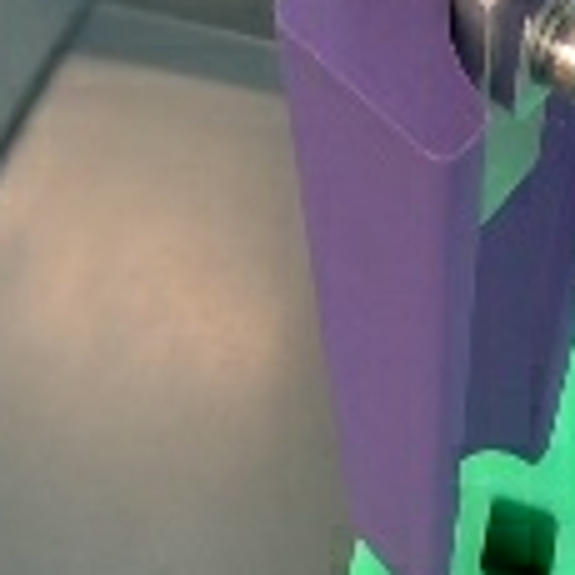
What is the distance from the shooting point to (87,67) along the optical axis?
1.717 ft

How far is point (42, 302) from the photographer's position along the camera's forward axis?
440 millimetres

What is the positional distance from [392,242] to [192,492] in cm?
27.3

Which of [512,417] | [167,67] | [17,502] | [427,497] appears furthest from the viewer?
[167,67]

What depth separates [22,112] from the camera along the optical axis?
51.1cm

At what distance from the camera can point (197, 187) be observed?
1.530ft

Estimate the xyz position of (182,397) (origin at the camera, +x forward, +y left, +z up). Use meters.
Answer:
(0.402, 0.051, -0.041)

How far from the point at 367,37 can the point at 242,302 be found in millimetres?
316

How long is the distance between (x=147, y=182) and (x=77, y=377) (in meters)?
0.101

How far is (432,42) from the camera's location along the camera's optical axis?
0.110 meters

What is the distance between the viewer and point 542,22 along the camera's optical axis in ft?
0.344

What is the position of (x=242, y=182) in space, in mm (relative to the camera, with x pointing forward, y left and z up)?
(463, 25, 46)

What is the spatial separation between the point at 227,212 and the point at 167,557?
155 mm

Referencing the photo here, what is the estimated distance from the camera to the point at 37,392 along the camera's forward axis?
1.359 feet

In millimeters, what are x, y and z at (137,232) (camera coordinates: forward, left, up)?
(455, 83, 23)

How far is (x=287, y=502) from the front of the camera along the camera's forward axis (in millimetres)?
369

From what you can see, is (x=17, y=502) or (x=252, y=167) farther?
(x=252, y=167)

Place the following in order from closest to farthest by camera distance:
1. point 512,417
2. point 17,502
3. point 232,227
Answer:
point 512,417 < point 17,502 < point 232,227

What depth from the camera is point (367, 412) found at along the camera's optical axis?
169mm

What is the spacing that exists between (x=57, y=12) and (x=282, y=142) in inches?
6.95

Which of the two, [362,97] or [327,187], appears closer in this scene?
[362,97]

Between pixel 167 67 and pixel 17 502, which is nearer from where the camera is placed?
pixel 17 502

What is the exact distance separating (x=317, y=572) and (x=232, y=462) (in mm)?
60
